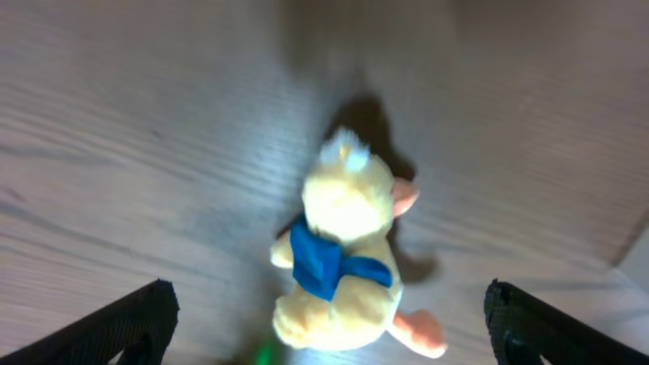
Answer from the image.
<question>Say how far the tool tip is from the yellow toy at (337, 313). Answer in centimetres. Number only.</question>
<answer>5.9</answer>
